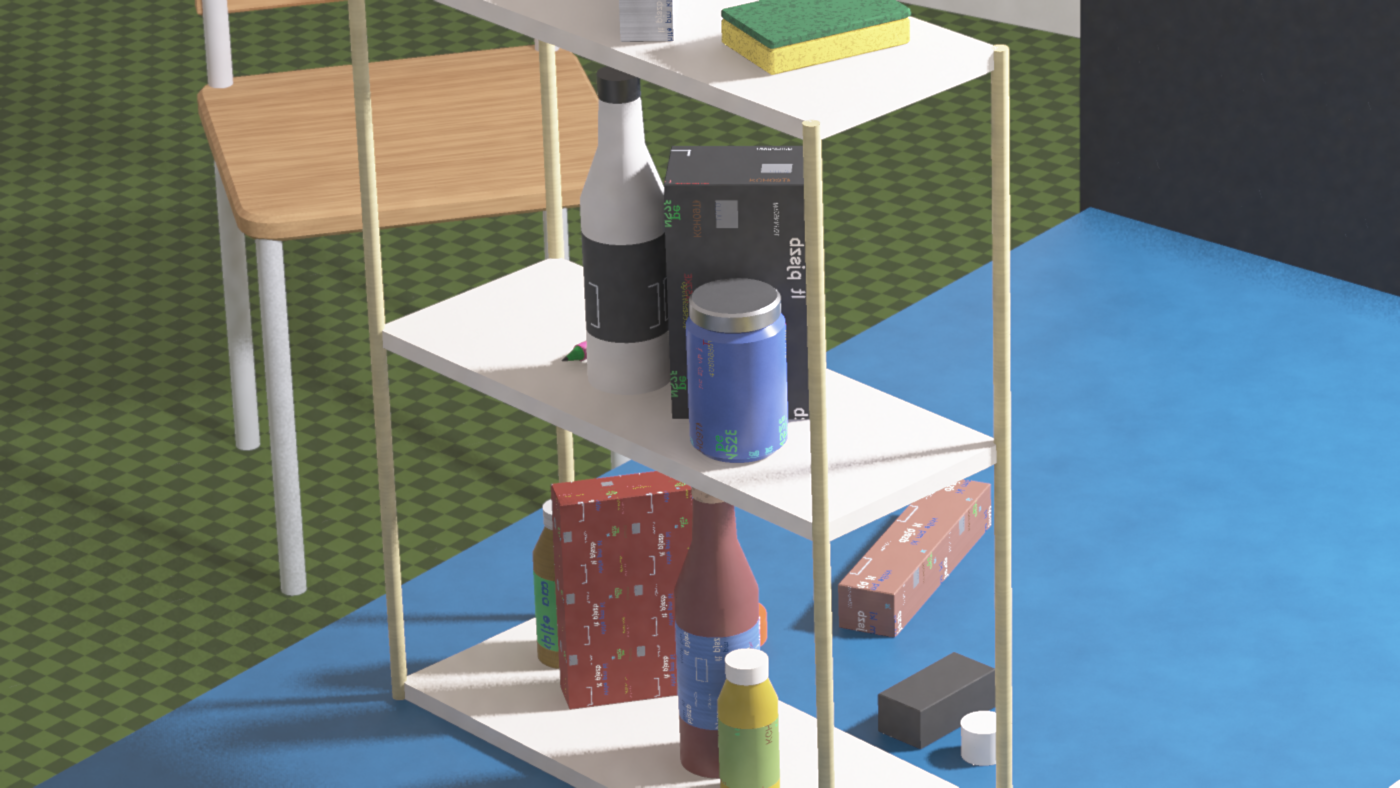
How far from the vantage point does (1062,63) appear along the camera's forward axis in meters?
7.132

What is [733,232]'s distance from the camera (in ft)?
11.591

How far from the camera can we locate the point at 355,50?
3.651 m

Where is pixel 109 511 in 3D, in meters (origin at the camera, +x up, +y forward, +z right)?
(-0.135, 5.984, -0.681)

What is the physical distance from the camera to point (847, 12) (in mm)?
3424

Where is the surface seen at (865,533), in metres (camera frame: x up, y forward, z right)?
(-0.110, 4.098, 0.131)

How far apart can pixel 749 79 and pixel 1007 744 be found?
55.1 cm

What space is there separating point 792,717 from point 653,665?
0.362ft

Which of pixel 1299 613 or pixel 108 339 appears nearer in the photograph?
pixel 1299 613

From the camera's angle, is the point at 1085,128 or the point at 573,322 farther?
the point at 1085,128

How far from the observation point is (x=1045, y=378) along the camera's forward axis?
4344 mm

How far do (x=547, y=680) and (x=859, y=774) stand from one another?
0.901 feet

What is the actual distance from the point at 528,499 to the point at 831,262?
738mm

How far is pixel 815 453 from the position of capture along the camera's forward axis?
3416 millimetres

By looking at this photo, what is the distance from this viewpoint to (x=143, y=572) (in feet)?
19.171

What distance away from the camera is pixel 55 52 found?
728.3 cm
